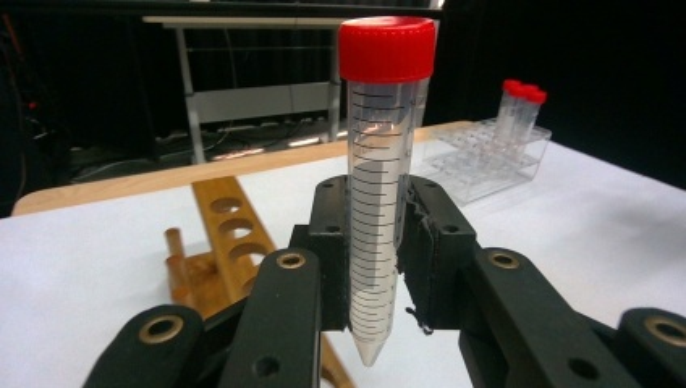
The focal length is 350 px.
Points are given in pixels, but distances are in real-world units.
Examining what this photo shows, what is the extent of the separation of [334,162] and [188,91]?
4.314 ft

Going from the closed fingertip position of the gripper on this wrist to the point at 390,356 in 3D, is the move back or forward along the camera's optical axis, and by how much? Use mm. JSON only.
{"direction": "forward", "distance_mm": 135}

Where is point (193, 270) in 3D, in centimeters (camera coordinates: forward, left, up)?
(29.0, 12.4, -6.3)

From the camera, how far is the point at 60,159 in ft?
5.159

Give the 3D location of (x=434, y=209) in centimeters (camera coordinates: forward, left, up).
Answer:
(8.4, -2.2, -0.3)

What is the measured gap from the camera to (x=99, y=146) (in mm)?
1716

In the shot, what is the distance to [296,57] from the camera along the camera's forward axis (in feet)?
7.107

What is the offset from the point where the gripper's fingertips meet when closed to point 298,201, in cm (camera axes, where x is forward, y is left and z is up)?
(30.7, 6.3, 0.0)

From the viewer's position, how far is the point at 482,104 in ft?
4.997

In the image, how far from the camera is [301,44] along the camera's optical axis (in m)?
2.143

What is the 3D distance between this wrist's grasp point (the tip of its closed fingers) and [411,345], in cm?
18.2

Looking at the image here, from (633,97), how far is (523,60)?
16.22 inches

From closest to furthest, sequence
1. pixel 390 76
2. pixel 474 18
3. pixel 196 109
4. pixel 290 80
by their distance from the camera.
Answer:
pixel 390 76 < pixel 474 18 < pixel 196 109 < pixel 290 80

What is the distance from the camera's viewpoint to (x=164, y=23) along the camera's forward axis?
1071 millimetres

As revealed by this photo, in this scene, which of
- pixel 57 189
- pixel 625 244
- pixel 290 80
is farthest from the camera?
pixel 290 80

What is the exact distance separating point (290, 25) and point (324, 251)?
1.308 metres

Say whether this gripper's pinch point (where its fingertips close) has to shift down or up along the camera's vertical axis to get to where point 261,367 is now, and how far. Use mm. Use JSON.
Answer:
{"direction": "down", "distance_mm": 16}

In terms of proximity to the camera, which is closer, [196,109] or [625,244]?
[625,244]

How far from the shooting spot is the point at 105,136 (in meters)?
1.664

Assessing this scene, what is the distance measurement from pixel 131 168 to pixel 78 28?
65.5cm

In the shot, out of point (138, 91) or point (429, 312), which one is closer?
point (429, 312)

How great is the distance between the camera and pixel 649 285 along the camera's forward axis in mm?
328

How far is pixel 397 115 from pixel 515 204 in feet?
1.404

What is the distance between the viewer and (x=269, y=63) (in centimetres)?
207.9

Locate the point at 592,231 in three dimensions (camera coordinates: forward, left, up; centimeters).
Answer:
(40.0, -28.7, -4.3)

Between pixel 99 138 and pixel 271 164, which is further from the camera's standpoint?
pixel 99 138

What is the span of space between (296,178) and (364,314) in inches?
15.16
